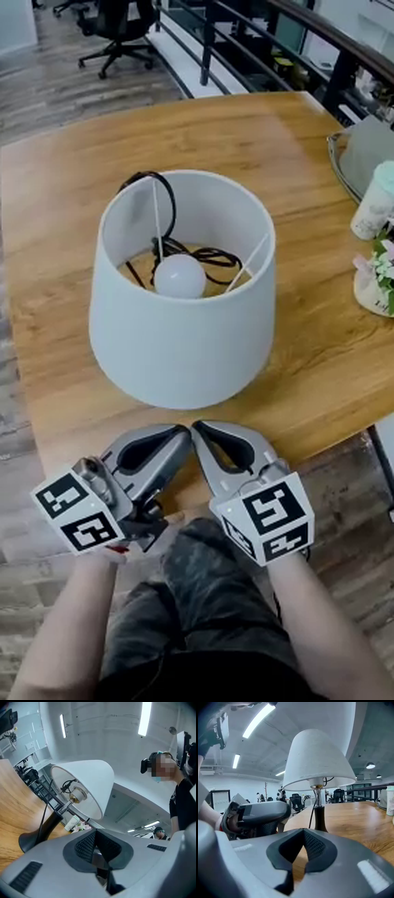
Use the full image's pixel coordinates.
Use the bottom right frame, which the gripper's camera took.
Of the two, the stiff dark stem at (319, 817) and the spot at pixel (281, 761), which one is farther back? The spot at pixel (281, 761)
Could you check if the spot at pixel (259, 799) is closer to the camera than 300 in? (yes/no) Yes
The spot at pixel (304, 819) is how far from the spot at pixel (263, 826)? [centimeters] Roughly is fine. 36 cm
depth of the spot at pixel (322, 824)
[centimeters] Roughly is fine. 16 cm
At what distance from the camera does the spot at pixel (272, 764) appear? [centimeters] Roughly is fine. 393 cm
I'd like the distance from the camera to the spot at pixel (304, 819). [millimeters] 414 mm
